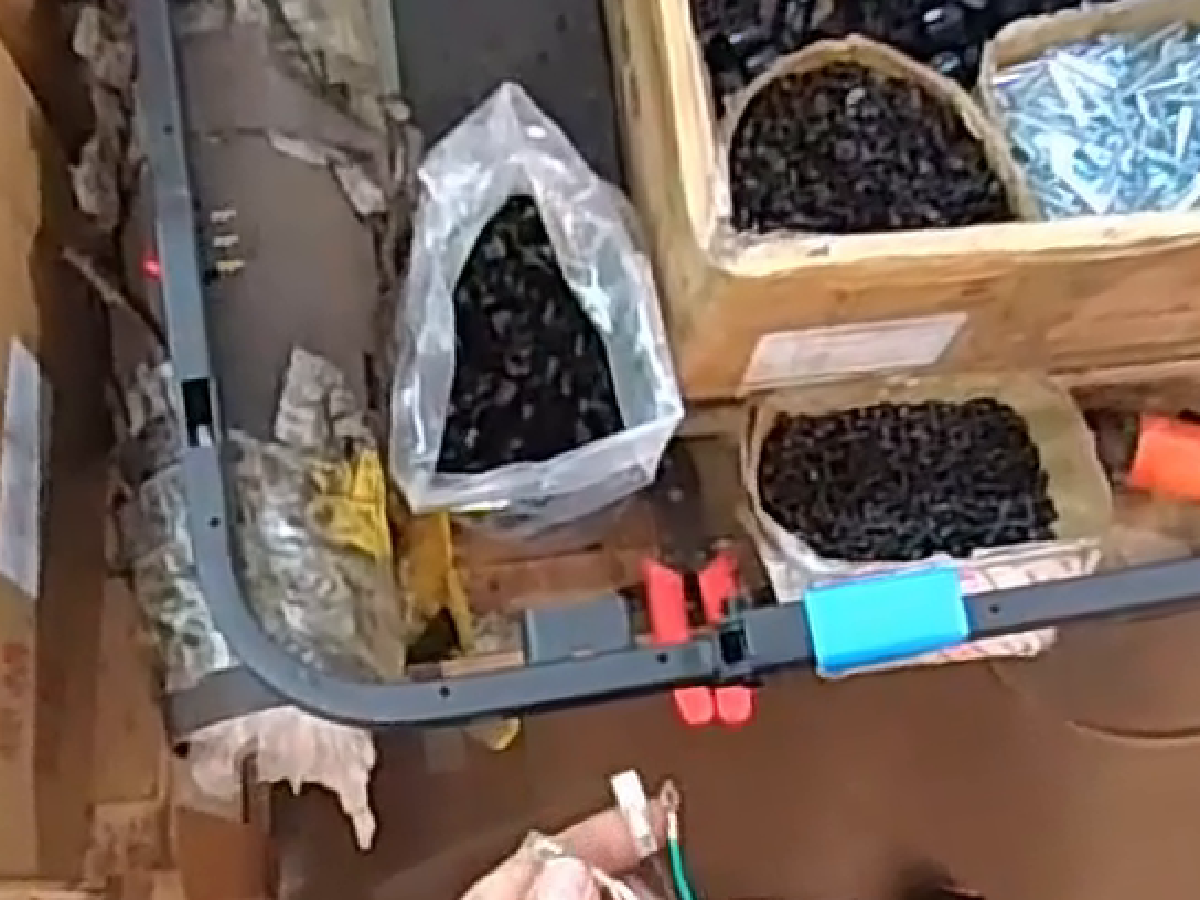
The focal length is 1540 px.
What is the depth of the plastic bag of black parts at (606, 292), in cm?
73.2
